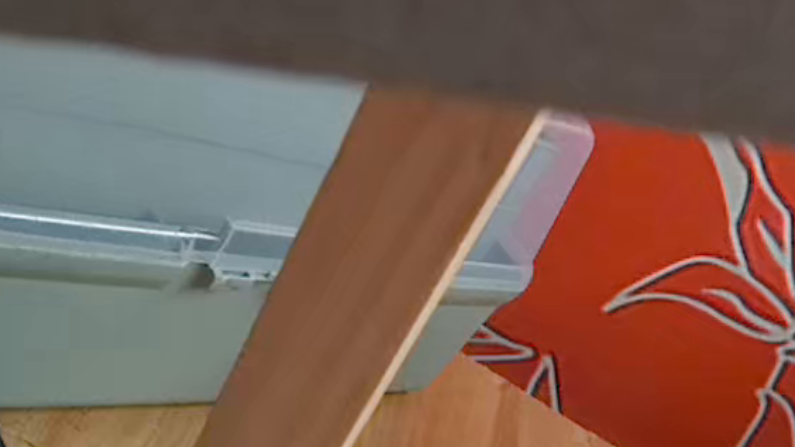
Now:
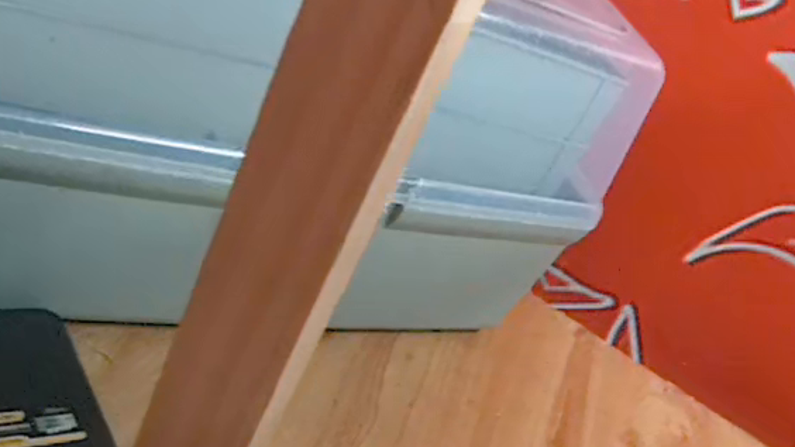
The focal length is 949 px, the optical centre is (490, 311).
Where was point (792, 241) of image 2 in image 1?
[705, 291]
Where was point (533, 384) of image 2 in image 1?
[465, 443]
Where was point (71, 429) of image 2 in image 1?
out of view
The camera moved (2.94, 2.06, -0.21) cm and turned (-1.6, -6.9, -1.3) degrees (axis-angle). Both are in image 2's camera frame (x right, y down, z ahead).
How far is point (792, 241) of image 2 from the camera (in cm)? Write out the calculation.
Match in image 1: (705, 291)
Lens distortion: small
With the camera's turn undone = (705, 291) rotated by (1.6, 6.9, 1.3) degrees = (830, 270)
Shift in x = 830 − 792 = 38 px
Pixels from centre = 830 − 490 = 340 px
Depth = (focal length × move right − pixels from centre × move ahead) ÷ shift = (949 × 2.94 − 340 × (-0.21)) ÷ 38 = (2790.06 − (-71.4)) ÷ 38 = 2861.46 ÷ 38 = 75.3 cm
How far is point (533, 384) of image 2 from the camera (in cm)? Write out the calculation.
Match in image 1: (465, 443)
Lens distortion: small, but non-square pixels can throw off triangulation
Depth by eye ≈ 65.4 cm
